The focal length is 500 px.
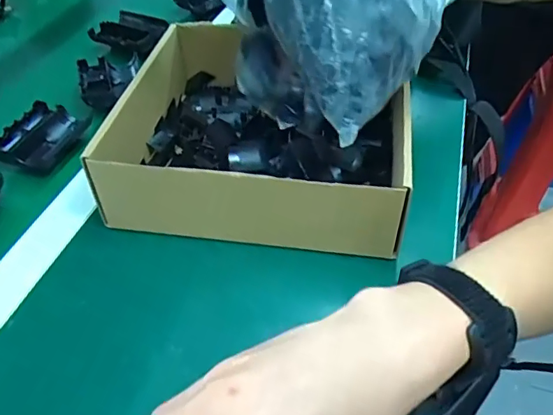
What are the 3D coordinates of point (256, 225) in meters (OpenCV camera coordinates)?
(-0.015, 0.014, 0.380)

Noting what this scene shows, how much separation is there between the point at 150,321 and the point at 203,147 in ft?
0.534

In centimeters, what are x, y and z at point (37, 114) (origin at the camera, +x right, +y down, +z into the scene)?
(-23.8, -9.2, 49.8)

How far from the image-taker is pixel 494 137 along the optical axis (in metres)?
0.554

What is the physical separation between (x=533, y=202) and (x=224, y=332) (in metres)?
0.999

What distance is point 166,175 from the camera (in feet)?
1.166

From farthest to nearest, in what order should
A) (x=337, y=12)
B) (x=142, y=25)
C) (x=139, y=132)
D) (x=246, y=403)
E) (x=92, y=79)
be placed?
(x=142, y=25), (x=92, y=79), (x=139, y=132), (x=337, y=12), (x=246, y=403)

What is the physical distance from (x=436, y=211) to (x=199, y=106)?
0.317m

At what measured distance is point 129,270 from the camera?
38.5 centimetres

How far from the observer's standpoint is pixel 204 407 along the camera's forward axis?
0.219 meters

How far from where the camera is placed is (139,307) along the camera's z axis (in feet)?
1.202

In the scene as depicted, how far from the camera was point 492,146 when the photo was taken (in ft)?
1.818

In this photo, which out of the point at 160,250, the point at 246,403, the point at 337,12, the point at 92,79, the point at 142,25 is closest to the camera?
the point at 246,403

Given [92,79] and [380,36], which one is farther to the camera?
[92,79]

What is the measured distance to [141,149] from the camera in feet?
1.476

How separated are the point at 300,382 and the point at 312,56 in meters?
0.212

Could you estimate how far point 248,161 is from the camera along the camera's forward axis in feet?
1.362

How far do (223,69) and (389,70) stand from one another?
9.65 inches

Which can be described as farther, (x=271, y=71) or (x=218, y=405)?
(x=271, y=71)

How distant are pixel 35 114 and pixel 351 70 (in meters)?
0.336

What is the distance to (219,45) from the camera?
51.9 centimetres

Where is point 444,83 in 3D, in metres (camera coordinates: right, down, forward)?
(0.185, -0.137, 0.551)

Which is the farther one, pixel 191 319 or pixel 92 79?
pixel 92 79
